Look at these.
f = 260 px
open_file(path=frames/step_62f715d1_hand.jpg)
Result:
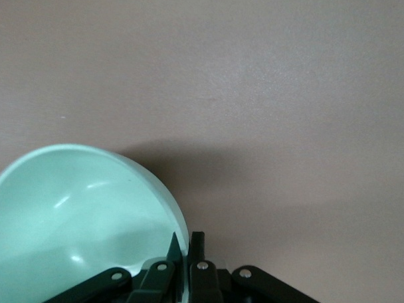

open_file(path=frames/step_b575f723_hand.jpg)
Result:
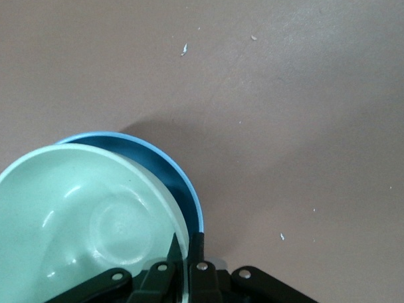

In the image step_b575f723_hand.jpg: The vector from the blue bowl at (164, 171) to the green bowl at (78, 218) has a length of 0.072 meters.
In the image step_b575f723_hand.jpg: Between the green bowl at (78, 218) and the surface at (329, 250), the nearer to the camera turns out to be the green bowl at (78, 218).
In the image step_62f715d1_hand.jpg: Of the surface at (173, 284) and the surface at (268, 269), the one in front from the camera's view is the surface at (173, 284).
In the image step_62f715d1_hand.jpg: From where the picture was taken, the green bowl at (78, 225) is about 0.181 meters away.
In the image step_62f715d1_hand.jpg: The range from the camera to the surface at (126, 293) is 0.107 meters.
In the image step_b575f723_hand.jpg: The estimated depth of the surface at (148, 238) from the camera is 0.194 meters.
